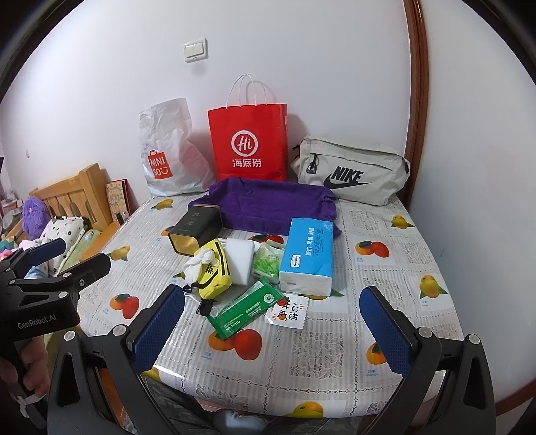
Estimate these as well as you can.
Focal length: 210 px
To keep a tool well away from the yellow pouch, on which side of the blue tissue pack at (308,256) should it wait, left or right in the image? Answer: right
Is this statement false or true: the blue tissue pack at (308,256) is smaller than the white foam block at (240,256) in real life? Answer: false
To slide the yellow pouch toward the blue tissue pack at (308,256), which way should I push it, right or left, from the camera's view? Answer: right
